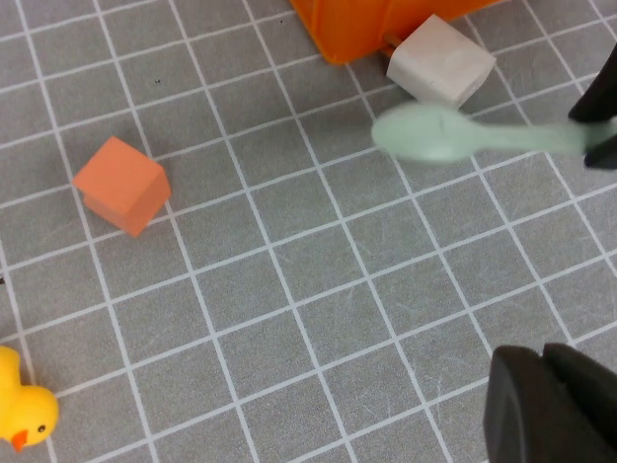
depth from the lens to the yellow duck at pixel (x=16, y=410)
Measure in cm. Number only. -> 29.0
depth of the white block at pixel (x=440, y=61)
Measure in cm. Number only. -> 41.2
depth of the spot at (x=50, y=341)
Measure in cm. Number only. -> 34.4
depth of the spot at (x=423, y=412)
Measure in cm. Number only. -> 34.9
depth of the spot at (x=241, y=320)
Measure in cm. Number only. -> 36.2
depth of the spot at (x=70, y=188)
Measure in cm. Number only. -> 37.8
